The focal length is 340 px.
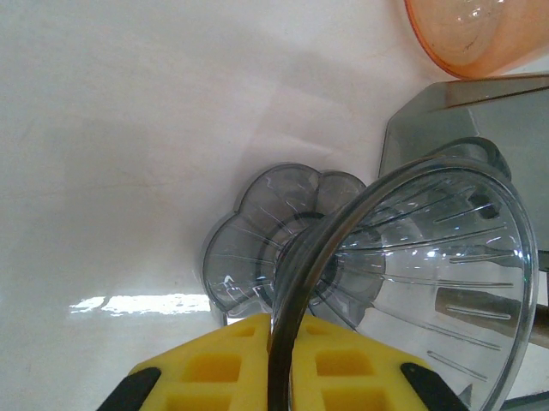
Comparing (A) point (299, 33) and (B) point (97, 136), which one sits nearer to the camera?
(B) point (97, 136)

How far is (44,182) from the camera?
117 mm

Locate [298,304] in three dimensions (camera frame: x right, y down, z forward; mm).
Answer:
(5, 21, 72)

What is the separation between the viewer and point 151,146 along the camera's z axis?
131 mm

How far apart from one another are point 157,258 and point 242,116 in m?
0.069

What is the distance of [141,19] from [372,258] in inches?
5.48

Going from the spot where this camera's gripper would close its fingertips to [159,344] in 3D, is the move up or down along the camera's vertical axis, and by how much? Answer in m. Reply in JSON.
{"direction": "down", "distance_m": 0.025}

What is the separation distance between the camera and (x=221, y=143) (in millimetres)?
143

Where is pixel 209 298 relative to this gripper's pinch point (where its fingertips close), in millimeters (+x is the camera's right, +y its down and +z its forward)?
(-30, 7, 56)

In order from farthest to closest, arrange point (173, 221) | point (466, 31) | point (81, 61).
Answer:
point (466, 31)
point (173, 221)
point (81, 61)

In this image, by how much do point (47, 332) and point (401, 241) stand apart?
0.488 ft

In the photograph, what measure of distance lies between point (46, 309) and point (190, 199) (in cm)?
6.6

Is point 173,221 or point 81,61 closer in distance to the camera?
point 81,61

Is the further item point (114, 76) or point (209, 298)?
point (209, 298)

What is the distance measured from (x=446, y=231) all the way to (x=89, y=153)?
144mm

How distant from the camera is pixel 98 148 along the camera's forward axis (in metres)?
0.123

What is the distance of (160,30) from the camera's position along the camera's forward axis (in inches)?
4.95

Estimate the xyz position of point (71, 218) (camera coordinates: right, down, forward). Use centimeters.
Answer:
(-7.4, 0.5, 12.2)

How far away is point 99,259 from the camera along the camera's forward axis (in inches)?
5.05

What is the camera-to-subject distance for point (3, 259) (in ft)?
0.376

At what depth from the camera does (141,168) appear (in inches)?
5.12

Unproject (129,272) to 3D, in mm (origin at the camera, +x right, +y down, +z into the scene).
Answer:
(-58, 27, 134)

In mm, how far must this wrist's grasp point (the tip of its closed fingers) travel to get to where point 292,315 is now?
25

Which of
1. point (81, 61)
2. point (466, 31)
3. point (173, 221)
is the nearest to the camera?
point (81, 61)

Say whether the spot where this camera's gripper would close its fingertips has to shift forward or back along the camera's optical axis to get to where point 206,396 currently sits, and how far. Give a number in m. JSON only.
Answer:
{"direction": "back", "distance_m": 0.035}

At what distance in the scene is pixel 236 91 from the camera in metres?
0.142
